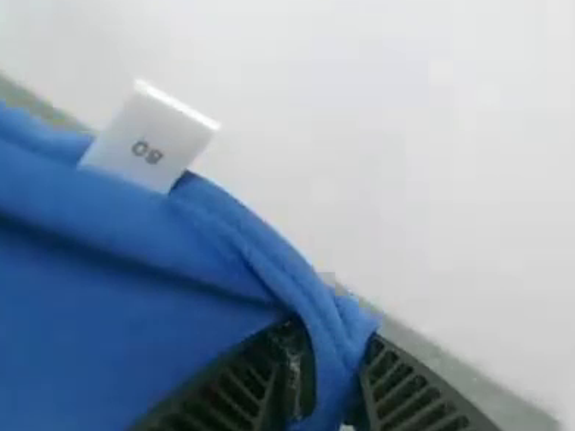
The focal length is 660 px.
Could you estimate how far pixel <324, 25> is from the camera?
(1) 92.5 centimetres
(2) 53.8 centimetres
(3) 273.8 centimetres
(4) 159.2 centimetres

2

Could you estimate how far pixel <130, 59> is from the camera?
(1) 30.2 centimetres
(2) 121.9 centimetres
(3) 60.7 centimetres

3

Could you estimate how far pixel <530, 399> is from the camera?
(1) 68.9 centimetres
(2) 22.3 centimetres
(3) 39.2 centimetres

1

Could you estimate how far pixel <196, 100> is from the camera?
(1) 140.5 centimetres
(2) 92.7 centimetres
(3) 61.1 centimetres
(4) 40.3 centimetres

3

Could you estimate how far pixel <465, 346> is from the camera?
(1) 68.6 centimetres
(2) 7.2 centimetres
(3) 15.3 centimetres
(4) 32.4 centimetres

1

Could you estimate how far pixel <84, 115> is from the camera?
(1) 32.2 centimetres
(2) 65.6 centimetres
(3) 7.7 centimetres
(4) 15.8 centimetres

2

